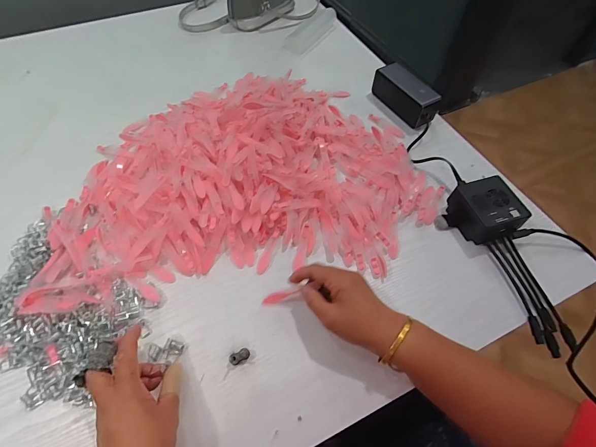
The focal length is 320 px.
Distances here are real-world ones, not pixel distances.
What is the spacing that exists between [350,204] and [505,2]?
1.38 meters

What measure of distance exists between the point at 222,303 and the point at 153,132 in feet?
1.05

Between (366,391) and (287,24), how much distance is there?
778mm

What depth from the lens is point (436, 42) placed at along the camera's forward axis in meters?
1.43

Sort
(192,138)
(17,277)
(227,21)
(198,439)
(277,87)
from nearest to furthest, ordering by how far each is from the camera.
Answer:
(198,439)
(17,277)
(192,138)
(277,87)
(227,21)

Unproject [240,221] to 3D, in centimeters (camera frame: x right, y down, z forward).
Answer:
(-7.8, -0.3, 44.0)

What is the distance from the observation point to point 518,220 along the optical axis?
0.42 meters

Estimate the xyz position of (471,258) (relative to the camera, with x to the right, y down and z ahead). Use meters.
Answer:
(0.242, 0.048, 0.446)

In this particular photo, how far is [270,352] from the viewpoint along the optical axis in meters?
0.38

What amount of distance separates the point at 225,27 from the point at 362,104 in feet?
1.33

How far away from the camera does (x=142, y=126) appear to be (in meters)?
0.58

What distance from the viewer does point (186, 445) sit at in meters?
0.33

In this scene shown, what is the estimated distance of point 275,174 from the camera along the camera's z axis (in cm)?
47.4

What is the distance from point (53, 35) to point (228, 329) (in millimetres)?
790

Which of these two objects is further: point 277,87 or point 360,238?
point 277,87

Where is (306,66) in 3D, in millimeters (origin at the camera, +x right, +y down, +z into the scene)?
(19, -354, 722)

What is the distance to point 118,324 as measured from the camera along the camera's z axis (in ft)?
1.25

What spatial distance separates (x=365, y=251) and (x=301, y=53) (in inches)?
20.30

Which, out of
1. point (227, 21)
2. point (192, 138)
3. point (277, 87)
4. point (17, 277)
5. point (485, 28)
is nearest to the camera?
point (17, 277)

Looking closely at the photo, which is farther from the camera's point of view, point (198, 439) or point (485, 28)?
point (485, 28)

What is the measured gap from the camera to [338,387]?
35.5 centimetres

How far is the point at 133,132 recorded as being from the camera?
1.865 feet

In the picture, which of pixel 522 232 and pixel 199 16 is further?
pixel 199 16
